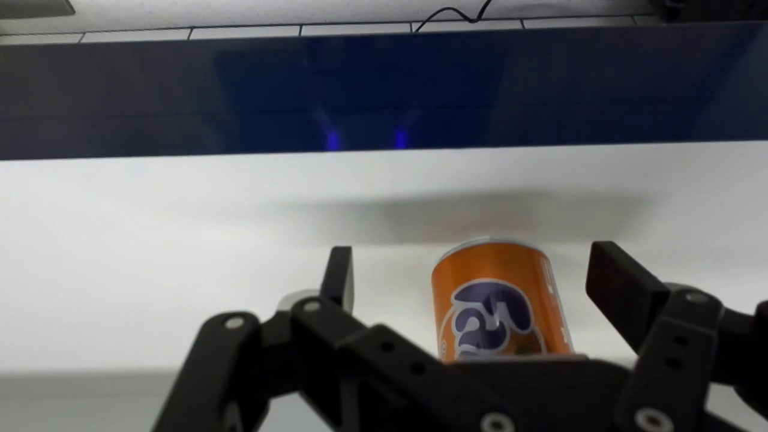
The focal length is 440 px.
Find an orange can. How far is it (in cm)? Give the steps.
Pixel: (500, 318)
Edge pixels: (433, 302), (557, 293)
Size in the image = √((557 − 433)² + (302 − 293)²) = 124 px
Real size ≈ 5.5 cm
Distance = focal length × real size ÷ size in the image = 440 × 5.5 ÷ 124 = 19.5 cm
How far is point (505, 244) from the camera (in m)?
0.199
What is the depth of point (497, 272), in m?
0.190
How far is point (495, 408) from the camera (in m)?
0.072
